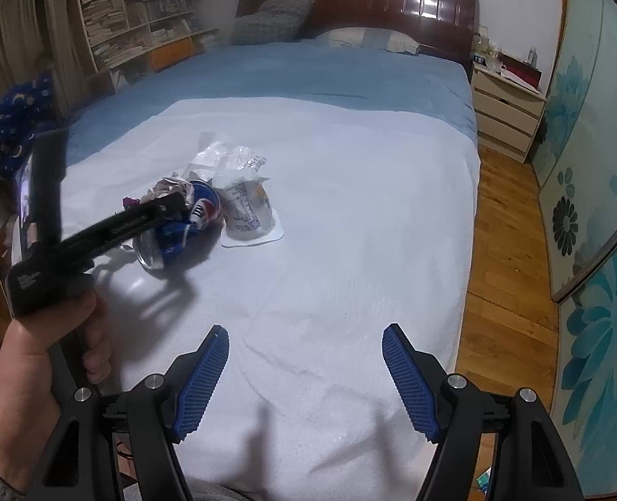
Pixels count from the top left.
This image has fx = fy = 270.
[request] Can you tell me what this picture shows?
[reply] A bedroom seen from behind a gripper, with a few pieces of packaging and crumpled rubbish lying on a white sheet over a bed.
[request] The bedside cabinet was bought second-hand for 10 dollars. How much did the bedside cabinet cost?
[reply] 10 dollars
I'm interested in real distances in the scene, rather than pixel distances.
[request] How far is the spot at x=157, y=364 located from the spot at x=420, y=77? A rough figure will do. Answer in a sentence.
[reply] The segment joining the spot at x=157, y=364 and the spot at x=420, y=77 has a length of 1.05 metres.
[request] What is the true 3D distance from the bed near x=306, y=74 to the spot at x=416, y=308? A rough figure will do. Answer in a sentence.
[reply] The Euclidean distance from the bed near x=306, y=74 to the spot at x=416, y=308 measures 0.86 metres.
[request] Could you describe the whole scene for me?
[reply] Two black gripper fingers with blue ribbed pads point towards a bed covered in blue bedding and a white sheet, where some crumpled packaging sits in a small group. A hand holds a black device on the left. Around the bed are a shelf unit, a pale bedside cabinet with drawers, a wooden floor and flower-patterned panels.
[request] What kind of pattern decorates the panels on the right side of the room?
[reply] They have large flower designs, mostly in blue and teal with a dark one too.
[request] How far does the camera sit from the spot at x=157, y=364? A rough figure will do. Answer in a sentence.
[reply] The image puts the spot at x=157, y=364 at a depth of 0.18 metres.
